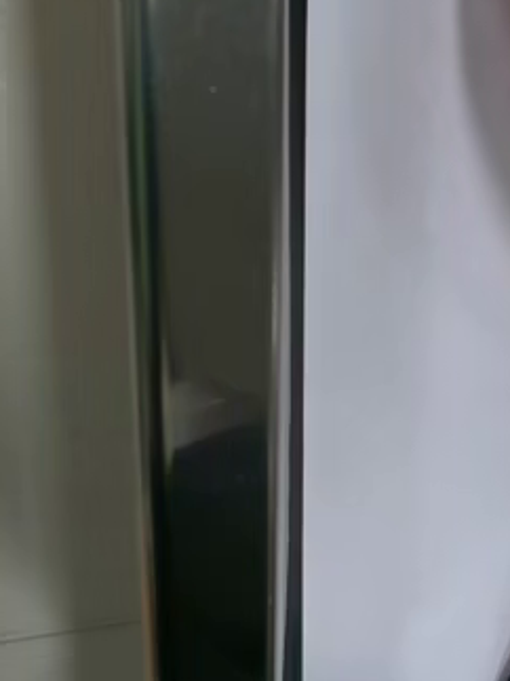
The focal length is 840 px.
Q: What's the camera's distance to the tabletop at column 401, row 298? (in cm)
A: About 11.9 cm.
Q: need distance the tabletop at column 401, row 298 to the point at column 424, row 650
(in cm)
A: About 6.3 cm.
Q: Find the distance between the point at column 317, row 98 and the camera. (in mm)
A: About 106 mm.
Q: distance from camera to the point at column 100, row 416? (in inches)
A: About 4.4 in.
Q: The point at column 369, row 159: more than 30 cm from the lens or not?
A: No.
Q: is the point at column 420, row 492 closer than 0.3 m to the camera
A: Yes.
